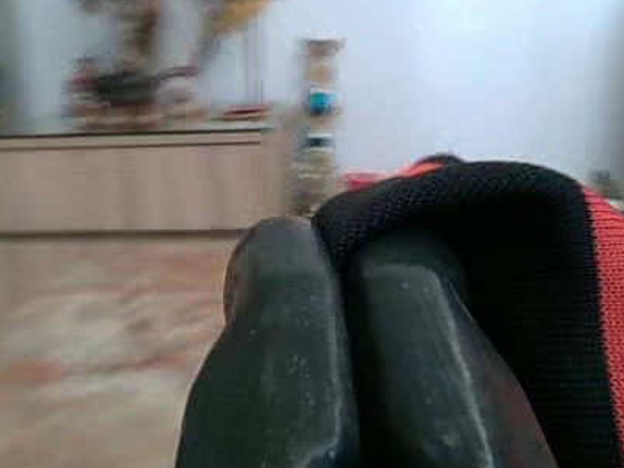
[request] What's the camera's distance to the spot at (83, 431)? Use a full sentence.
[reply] In camera coordinates, the spot at (83, 431) has a depth of 50.0 centimeters.
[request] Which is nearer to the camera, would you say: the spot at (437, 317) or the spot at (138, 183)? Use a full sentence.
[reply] Weighing the spot at (437, 317) against the spot at (138, 183) for camera distance, the nearer is the spot at (437, 317).
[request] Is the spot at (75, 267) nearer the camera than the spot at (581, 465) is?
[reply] no
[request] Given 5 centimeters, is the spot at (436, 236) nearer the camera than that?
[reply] no
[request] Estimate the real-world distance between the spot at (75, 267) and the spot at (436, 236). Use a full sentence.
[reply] The direct distance between the spot at (75, 267) and the spot at (436, 236) works out to 86.9 centimeters.
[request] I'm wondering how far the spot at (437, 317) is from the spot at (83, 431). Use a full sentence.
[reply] The spot at (437, 317) lies at a distance from the spot at (83, 431) of about 49.4 centimeters.
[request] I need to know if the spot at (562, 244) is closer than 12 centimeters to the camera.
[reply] yes
